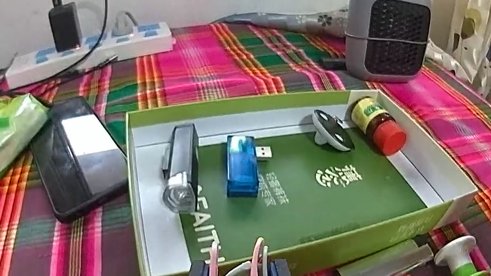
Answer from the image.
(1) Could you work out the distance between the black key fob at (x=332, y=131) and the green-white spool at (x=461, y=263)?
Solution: ~0.146 m
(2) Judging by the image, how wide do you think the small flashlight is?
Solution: ~0.023 m
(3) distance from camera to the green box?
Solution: ~0.194 m
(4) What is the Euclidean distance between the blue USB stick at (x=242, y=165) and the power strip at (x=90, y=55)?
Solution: ~0.315 m
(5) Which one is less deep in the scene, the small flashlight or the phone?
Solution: The small flashlight
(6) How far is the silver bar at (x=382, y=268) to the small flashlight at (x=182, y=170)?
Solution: ~0.141 m
